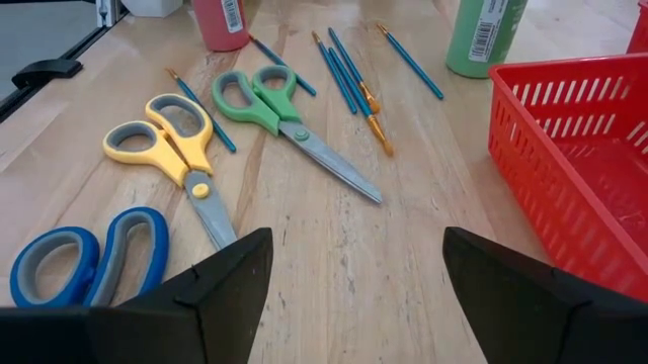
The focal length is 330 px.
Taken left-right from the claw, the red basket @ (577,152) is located 159 mm right.
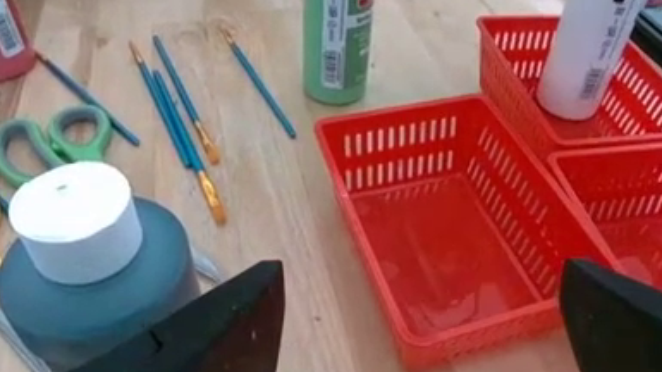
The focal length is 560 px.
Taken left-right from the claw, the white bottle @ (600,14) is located 144 mm right.
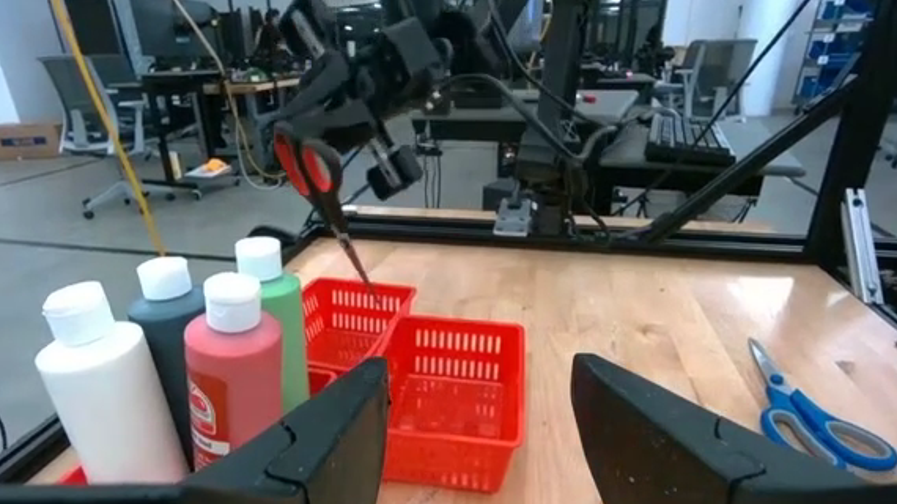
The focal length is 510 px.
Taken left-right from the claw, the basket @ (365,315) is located 76 mm left.
